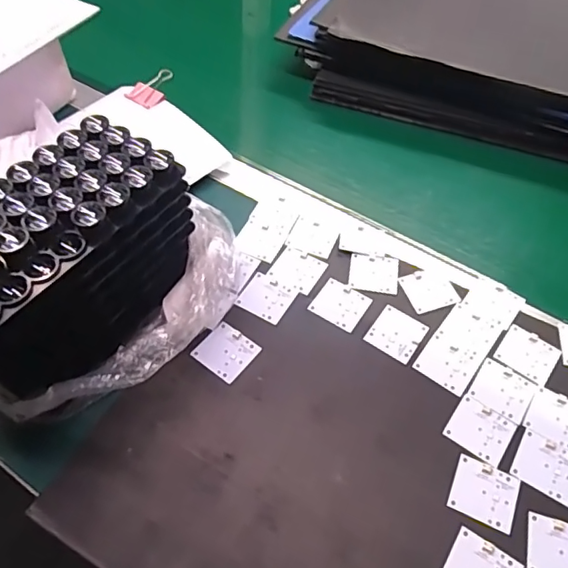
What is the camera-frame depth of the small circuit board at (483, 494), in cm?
41.2
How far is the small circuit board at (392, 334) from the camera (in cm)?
49.3
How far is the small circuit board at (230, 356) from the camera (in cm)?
48.0
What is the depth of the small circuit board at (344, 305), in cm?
51.2
